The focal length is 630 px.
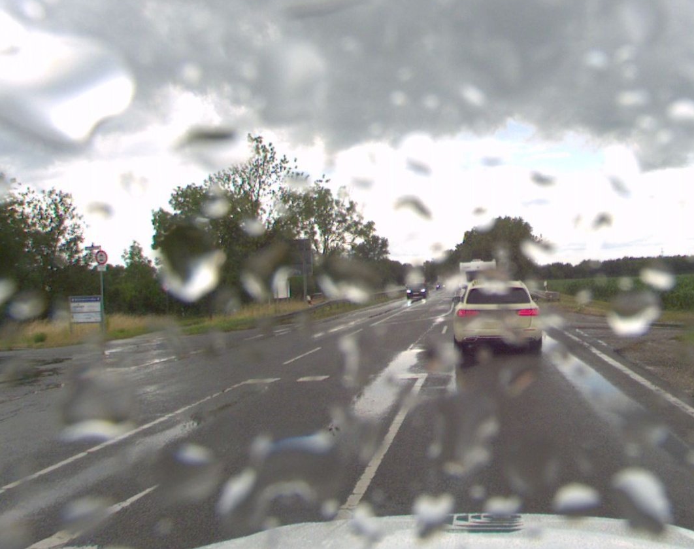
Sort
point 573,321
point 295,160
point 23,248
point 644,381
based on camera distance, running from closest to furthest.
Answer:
point 644,381 → point 573,321 → point 295,160 → point 23,248

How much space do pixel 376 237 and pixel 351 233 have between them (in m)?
2.64

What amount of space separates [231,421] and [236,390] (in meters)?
2.47

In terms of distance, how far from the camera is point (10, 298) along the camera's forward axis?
4675cm

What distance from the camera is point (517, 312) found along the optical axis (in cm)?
1197

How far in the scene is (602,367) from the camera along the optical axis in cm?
994

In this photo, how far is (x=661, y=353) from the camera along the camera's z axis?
11765mm

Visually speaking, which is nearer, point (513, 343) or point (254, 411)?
point (254, 411)

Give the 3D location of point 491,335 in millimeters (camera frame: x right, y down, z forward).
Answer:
(2872, 1164, 11948)

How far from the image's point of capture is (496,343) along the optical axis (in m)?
12.0

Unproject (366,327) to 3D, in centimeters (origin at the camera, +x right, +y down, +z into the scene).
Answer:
(86, 179, 2186)

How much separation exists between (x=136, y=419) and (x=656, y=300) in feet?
109

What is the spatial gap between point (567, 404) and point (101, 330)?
2734 centimetres

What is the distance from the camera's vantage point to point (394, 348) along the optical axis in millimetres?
14409

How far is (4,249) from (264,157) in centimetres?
1850

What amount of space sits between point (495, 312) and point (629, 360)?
267 cm

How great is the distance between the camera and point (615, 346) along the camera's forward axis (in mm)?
12679

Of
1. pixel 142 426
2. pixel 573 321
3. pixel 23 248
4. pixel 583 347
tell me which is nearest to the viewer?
pixel 142 426

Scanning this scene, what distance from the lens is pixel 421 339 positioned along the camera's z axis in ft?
52.3

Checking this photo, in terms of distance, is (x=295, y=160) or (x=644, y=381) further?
(x=295, y=160)

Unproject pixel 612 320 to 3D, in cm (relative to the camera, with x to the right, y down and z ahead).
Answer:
(943, 161, 2100)

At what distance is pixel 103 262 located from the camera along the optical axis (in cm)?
2762

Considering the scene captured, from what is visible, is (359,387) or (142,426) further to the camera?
(359,387)
